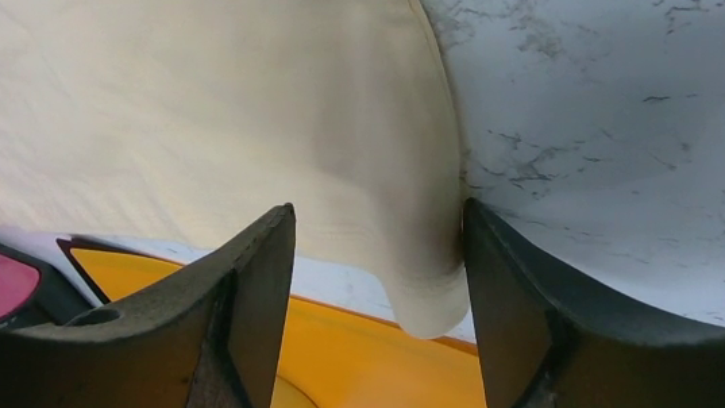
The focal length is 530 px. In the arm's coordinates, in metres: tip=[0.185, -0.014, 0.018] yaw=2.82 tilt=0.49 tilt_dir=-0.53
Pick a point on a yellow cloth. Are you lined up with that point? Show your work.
Yellow cloth: at (189, 43)
Spot straight below the gripper: (390, 194)
Offset right in the picture ≈ -0.069 m
Offset up in the picture ≈ 0.030 m
Picture right, in the arm's axes = (cos(yaw), sin(yaw)) = (cos(2.82), sin(2.82)) = (-0.949, 0.316)
Picture up, in the arm's axes = (-sin(yaw), cos(yaw)) = (-0.316, -0.949)
Move = offset right · picture right + offset up · picture up = -0.069 · (-0.949, 0.316) + 0.030 · (-0.316, -0.949) = (0.056, -0.050) m
Target = tip + move = (0.185, -0.014) + (0.056, -0.050) = (0.241, -0.064) m
Distance to move = √(0.056² + (-0.050)²) = 0.075 m
Lined up (within 0.02 m)? 0.075 ≥ 0.02, so no
